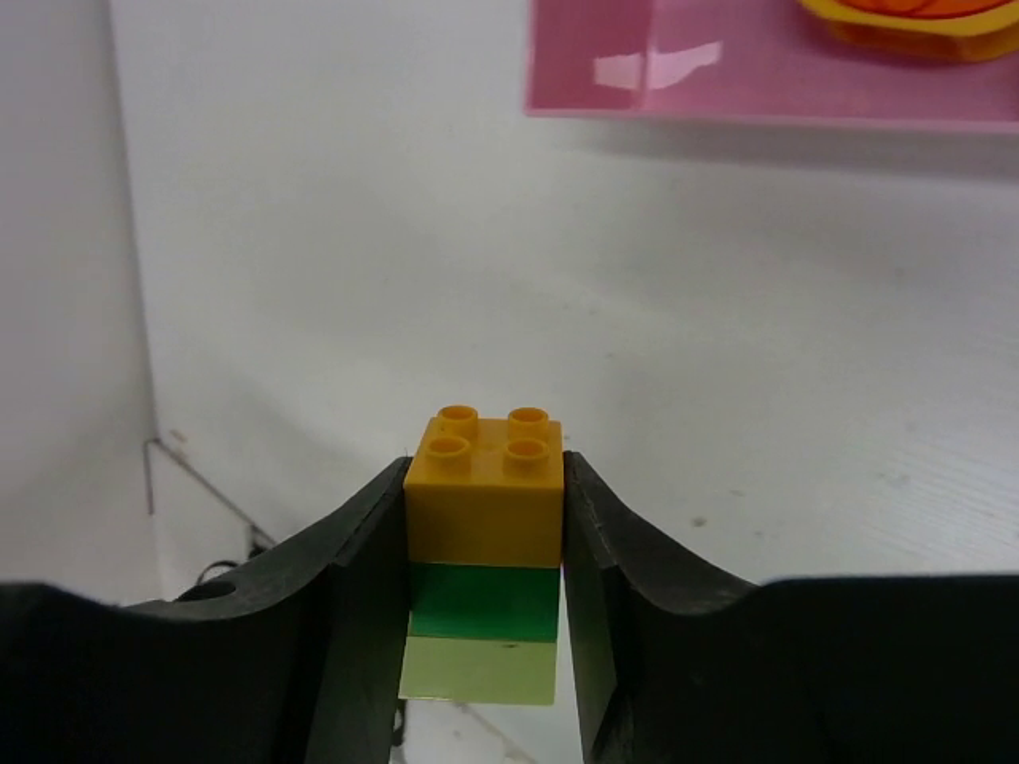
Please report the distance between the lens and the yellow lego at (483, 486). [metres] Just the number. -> 0.12
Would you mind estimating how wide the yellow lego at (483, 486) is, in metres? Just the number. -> 0.03
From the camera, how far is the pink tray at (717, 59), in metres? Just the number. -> 0.21
